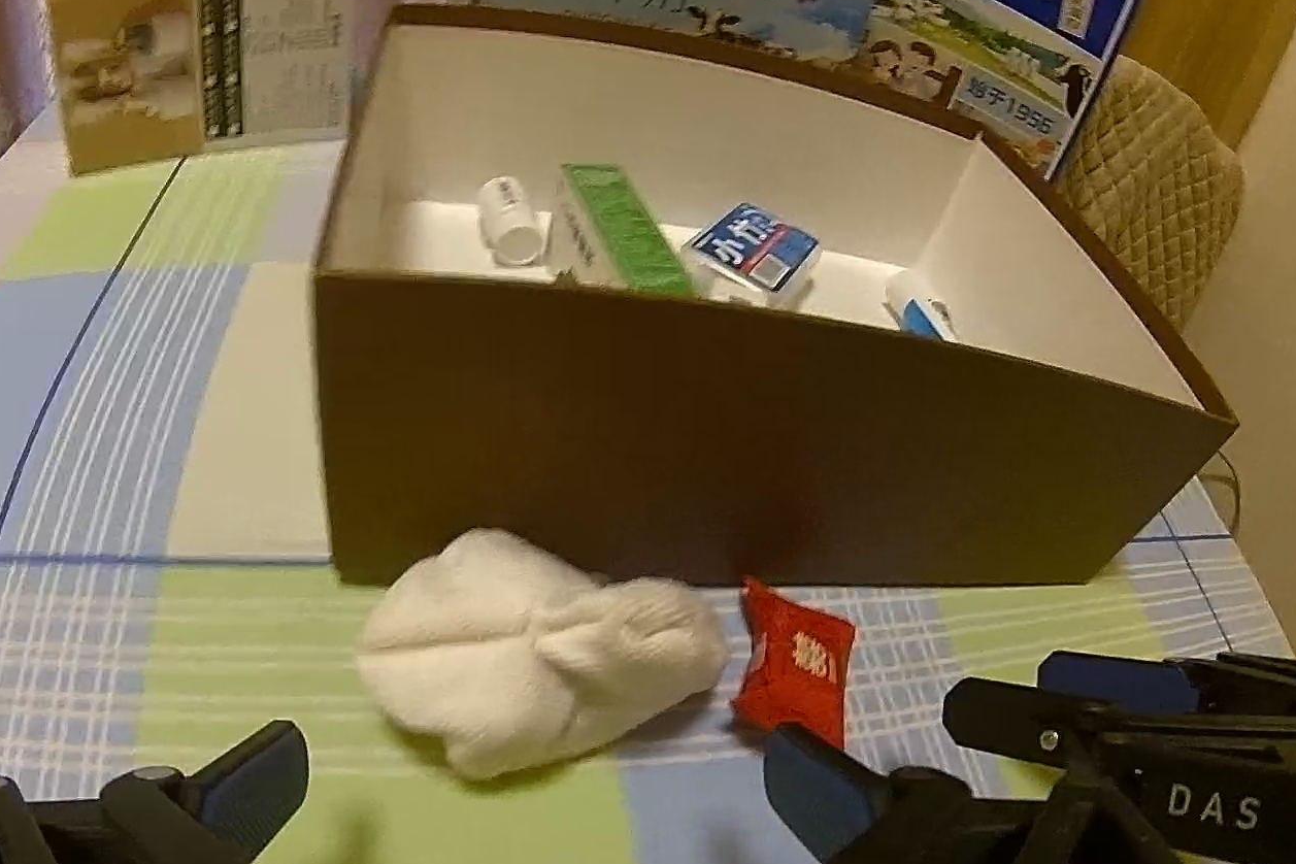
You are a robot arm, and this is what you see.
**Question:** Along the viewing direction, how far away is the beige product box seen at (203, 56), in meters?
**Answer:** 0.344 m

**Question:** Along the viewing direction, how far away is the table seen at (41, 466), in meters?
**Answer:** 0.254 m

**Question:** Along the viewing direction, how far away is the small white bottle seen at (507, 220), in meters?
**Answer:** 0.347 m

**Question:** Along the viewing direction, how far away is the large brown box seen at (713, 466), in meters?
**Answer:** 0.214 m

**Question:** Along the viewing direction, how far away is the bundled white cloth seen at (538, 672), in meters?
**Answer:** 0.185 m

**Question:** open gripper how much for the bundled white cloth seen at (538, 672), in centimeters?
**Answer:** 7.4 cm

